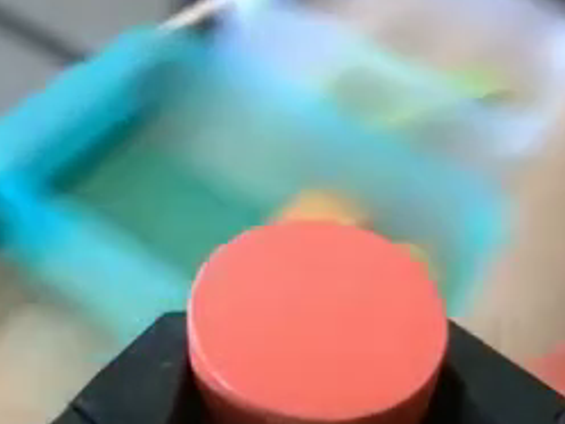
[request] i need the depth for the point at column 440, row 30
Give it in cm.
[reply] 49.3
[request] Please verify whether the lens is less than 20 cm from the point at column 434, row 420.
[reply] yes
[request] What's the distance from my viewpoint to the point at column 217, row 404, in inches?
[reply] 3.3
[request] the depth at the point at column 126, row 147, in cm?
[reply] 37.8
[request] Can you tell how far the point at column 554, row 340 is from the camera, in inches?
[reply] 14.2
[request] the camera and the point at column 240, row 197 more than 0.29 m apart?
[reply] yes
